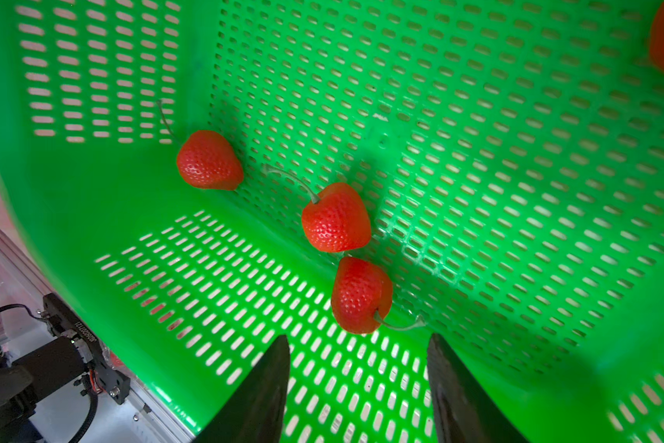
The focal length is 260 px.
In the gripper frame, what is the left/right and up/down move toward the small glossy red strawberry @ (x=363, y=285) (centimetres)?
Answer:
Move the gripper 0.5 centimetres right and 2.3 centimetres down.
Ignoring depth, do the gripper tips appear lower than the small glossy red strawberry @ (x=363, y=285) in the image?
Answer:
Yes.
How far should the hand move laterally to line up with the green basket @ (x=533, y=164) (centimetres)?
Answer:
Estimate: 8.9 centimetres right.
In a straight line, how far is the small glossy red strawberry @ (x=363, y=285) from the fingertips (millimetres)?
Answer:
63 millimetres away.
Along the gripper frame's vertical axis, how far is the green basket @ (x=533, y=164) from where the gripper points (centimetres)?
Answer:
The gripper's vertical error to the green basket @ (x=533, y=164), expressed in its own frame, is 4.7 centimetres up.
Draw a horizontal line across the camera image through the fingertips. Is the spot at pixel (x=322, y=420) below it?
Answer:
Yes.
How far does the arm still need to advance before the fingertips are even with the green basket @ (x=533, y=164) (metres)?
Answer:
Close to 0.064 metres.
